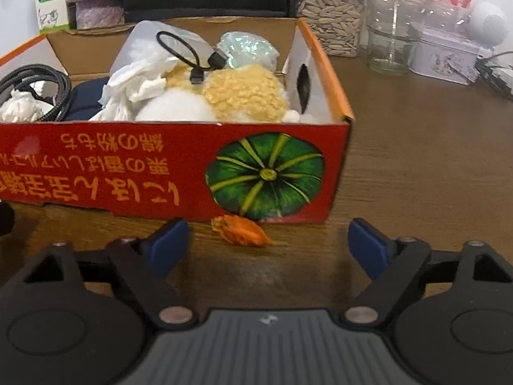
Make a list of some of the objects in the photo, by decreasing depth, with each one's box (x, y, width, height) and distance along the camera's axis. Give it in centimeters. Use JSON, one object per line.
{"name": "white tin box", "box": [410, 28, 70, 57], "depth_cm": 39.2}
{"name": "yellow plush toy", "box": [164, 64, 135, 58], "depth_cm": 22.2}
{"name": "orange dried flower", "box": [211, 215, 75, 32], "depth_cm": 16.4}

